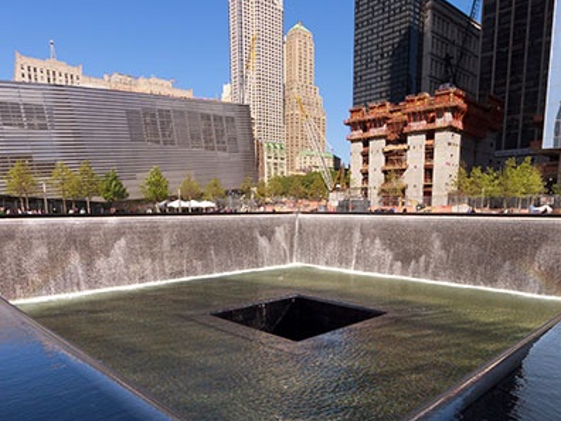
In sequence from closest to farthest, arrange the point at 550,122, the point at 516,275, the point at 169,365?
the point at 169,365
the point at 516,275
the point at 550,122

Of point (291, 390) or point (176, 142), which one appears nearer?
point (291, 390)

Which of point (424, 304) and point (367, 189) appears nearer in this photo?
point (424, 304)

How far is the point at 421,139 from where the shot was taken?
60228 millimetres

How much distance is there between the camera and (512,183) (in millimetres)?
43026

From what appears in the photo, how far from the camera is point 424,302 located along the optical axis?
14.1 m

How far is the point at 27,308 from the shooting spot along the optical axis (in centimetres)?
1431

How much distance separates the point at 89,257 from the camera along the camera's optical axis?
17233mm

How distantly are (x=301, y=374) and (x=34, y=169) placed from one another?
7014 centimetres

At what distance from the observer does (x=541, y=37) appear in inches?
3028

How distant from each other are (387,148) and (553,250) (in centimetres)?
5179

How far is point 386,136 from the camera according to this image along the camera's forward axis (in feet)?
215

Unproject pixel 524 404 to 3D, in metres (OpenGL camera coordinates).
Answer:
(1.34, -1.06, -2.15)

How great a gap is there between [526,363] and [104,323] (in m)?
11.7

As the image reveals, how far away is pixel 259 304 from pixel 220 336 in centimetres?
349

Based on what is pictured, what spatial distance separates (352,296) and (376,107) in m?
56.8

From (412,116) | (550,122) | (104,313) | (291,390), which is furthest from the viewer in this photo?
(412,116)

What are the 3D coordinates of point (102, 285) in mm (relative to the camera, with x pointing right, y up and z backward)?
(-7205, -3109, -17298)

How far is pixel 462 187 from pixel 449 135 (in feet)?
38.0

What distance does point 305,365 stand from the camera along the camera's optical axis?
8403mm

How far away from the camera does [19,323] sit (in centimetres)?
415

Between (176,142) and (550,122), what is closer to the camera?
(550,122)

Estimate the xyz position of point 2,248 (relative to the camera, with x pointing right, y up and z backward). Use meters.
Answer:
(-10.16, -1.45, -15.83)
